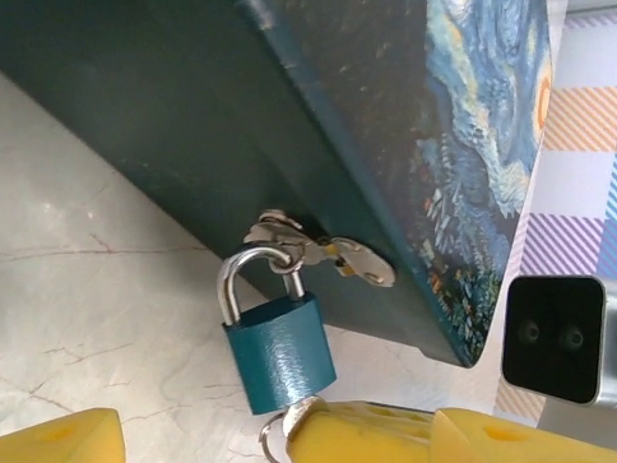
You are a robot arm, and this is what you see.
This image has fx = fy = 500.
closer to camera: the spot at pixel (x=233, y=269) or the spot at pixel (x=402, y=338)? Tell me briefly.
The spot at pixel (x=233, y=269) sits closer.
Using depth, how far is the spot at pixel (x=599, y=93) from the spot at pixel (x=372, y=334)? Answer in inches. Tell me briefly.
26.1 inches or so.
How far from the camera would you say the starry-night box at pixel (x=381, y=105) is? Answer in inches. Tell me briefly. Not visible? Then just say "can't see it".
Its depth is about 3.4 inches.
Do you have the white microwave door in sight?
no
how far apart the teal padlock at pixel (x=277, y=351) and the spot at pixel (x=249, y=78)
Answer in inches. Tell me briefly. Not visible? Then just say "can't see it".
Approximately 2.8 inches.
